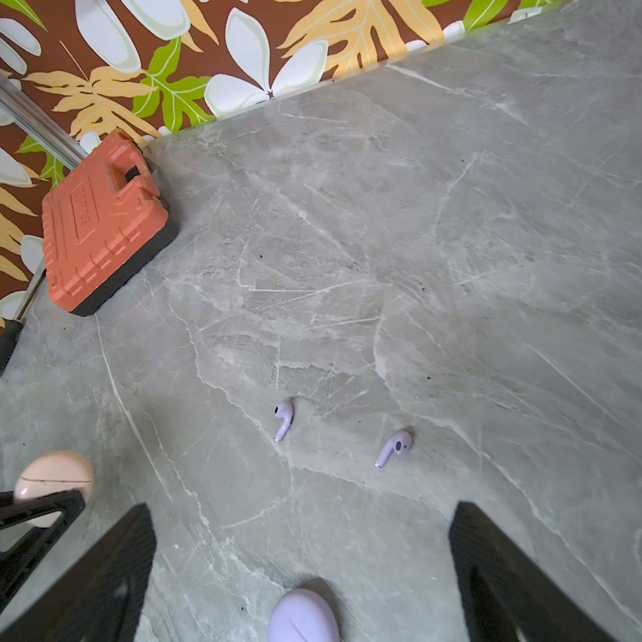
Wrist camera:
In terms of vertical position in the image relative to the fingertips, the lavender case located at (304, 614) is further down.
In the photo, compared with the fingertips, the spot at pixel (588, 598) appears lower.
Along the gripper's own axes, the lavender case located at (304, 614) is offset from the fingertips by 0.5 cm right, 17.8 cm down and 6.8 cm forward.
